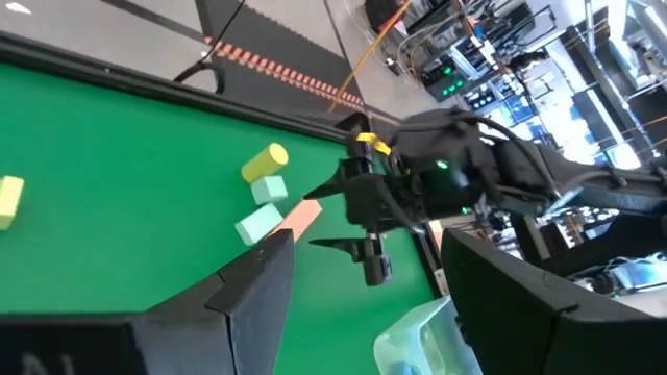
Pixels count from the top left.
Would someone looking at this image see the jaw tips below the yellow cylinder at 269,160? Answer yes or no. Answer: Yes.
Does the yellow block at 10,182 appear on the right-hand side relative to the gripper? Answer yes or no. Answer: No.
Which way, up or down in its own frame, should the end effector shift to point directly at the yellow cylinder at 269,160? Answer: down
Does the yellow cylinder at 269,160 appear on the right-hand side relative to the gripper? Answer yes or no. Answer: No.
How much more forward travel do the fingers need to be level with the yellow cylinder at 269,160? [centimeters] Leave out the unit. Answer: 29
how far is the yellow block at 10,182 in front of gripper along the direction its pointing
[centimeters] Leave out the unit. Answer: 12
